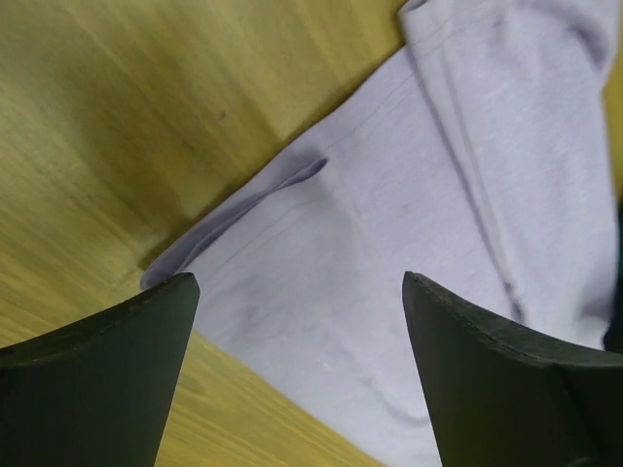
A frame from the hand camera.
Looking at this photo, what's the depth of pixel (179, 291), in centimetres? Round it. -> 13 centimetres.
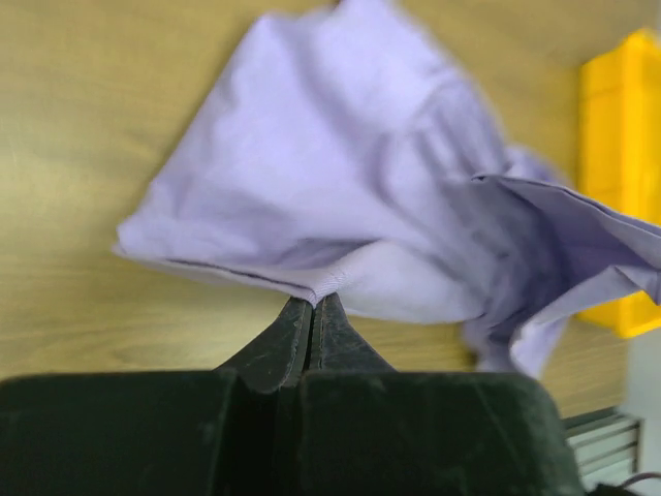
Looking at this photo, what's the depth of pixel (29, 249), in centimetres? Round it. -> 23 centimetres.
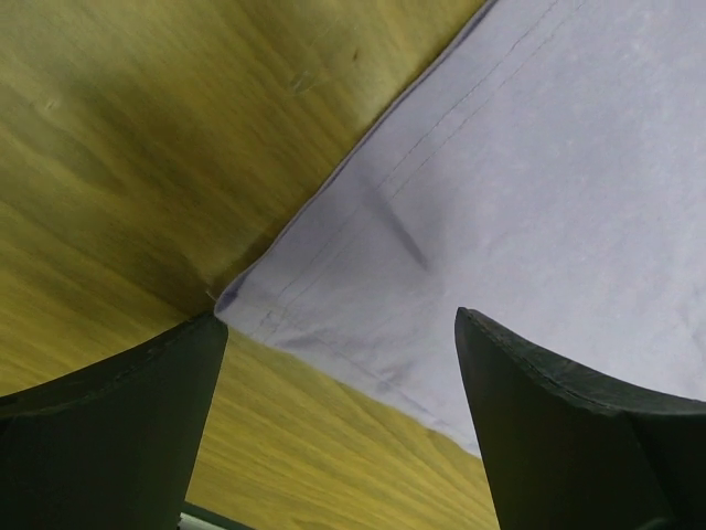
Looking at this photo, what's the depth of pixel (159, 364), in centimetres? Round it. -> 10 centimetres.
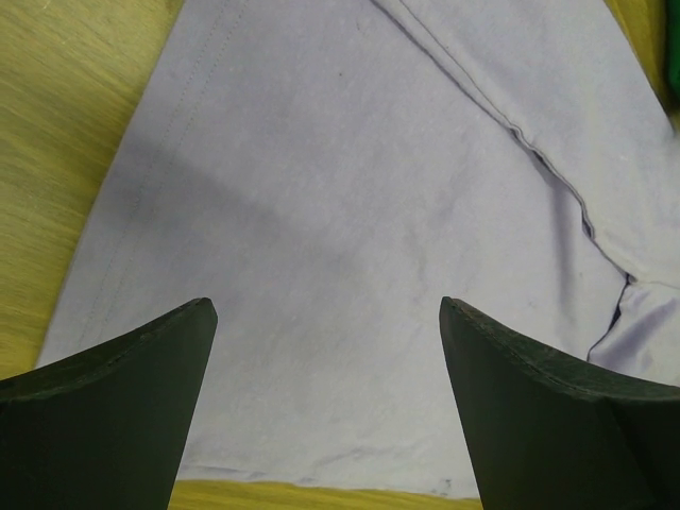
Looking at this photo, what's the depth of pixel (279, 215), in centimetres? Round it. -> 20 centimetres.
